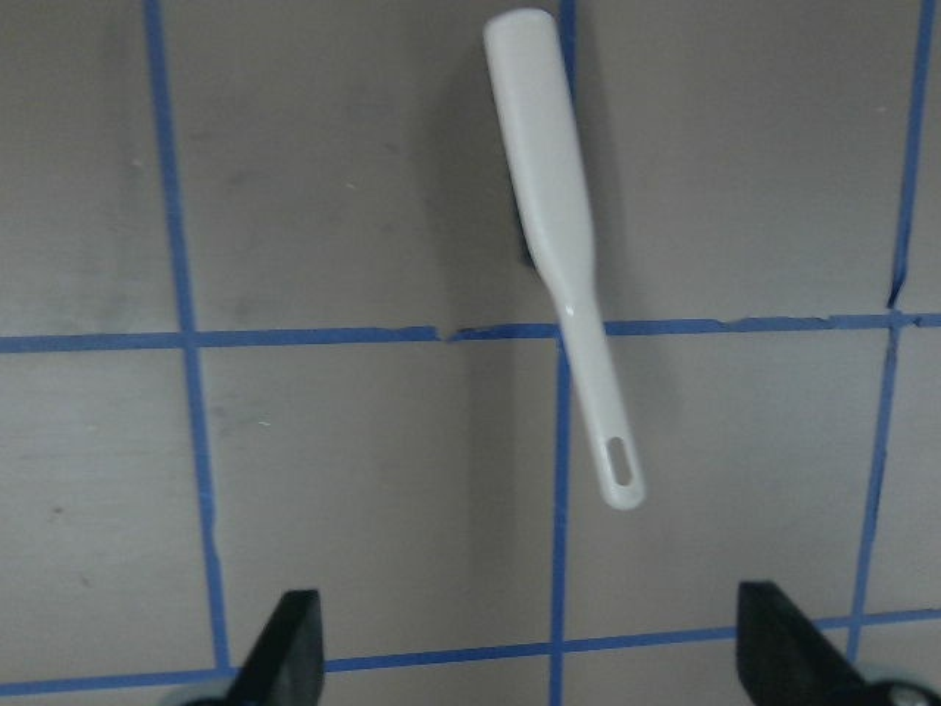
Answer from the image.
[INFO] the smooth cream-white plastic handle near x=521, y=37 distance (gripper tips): 30.0 cm
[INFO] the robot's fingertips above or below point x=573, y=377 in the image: below
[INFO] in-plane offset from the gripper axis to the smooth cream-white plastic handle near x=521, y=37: right 1.1 cm / up 20.3 cm
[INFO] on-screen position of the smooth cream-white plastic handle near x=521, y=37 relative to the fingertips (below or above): above
